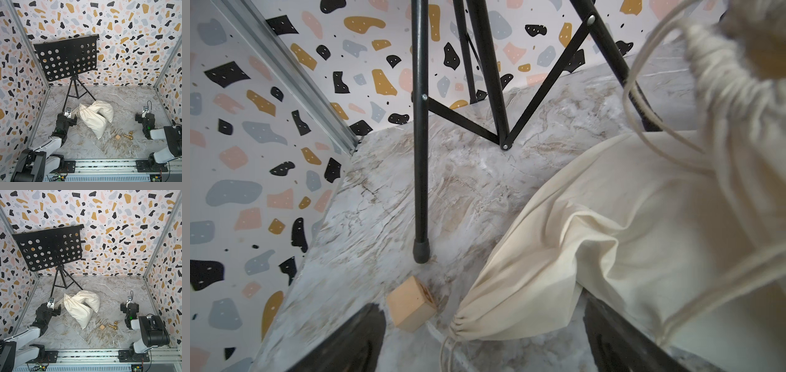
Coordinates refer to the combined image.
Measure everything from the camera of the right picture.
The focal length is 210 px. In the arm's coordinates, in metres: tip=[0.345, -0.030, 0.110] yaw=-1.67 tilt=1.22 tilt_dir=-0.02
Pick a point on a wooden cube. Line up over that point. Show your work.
Wooden cube: at (410, 308)
Where the gripper would land: (511, 348)
Gap right in the image ≈ -0.078 m
Gap up in the image ≈ 0.026 m
Image right, in the arm's axes = (cos(yaw), sin(yaw)) = (cos(-1.67), sin(-1.67)) = (-0.099, -0.995)
Image up, in the arm's axes = (-sin(yaw), cos(yaw)) = (0.995, -0.099)
Move = gap right * image right + gap up * image up = -0.078 * (-0.099, -0.995) + 0.026 * (0.995, -0.099) = (0.034, 0.075) m
Goal = tip + move = (0.345, -0.030) + (0.034, 0.075) = (0.379, 0.045) m
Distance to move = sqrt(0.034^2 + 0.075^2) = 0.082 m
Lined up before moving (within 0.02 m)? 0.082 >= 0.02, so no
